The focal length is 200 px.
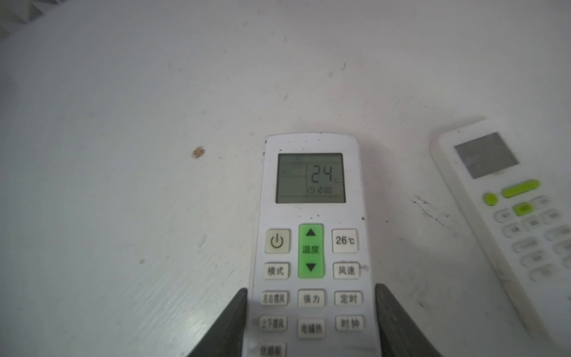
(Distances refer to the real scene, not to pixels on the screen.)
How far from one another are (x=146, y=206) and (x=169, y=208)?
0.020 m

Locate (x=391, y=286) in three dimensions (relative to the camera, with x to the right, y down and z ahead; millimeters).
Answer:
(56, 60, 133)

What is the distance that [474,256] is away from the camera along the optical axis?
0.137 m

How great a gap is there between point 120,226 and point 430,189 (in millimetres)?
245

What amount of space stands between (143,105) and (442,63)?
0.294 metres

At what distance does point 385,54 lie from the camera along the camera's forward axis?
0.201 m

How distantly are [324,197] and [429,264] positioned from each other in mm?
91

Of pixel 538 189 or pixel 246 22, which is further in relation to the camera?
pixel 246 22

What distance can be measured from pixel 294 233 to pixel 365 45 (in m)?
0.205

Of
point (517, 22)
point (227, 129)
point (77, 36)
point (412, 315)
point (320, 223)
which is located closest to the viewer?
point (320, 223)

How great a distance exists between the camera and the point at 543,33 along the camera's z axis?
203mm

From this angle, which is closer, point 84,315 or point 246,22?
point 84,315

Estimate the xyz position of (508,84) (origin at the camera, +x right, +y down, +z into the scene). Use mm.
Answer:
(185, -92, 183)

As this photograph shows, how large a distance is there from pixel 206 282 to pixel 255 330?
0.074 meters

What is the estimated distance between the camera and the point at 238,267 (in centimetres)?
14.2

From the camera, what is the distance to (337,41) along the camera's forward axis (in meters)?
0.210

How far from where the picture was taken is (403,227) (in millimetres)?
145

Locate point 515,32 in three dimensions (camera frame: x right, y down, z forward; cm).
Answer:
(21.4, -15.4, 20.5)

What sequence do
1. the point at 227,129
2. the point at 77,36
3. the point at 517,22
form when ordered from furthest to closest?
the point at 77,36
the point at 517,22
the point at 227,129

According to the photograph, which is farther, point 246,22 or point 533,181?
point 246,22

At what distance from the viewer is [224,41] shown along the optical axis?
218 millimetres

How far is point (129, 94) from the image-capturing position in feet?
0.655

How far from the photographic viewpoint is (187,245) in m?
0.149
